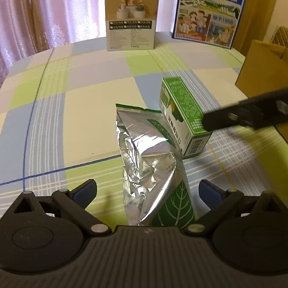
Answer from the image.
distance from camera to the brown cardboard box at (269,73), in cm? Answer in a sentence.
The brown cardboard box at (269,73) has a depth from the camera of 23.9 centimeters.
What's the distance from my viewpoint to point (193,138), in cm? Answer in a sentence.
Point (193,138) lies at roughly 18.9 centimeters from the camera.
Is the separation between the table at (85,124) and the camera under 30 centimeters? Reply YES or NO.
YES.
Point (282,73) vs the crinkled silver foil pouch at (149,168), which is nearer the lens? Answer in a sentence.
Comparing point (282,73) and the crinkled silver foil pouch at (149,168), the smaller distance from the camera belongs to the crinkled silver foil pouch at (149,168).
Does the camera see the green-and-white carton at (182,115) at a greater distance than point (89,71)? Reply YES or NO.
NO.
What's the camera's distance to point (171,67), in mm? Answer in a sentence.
The distance between the lens and point (171,67) is 361 millimeters.
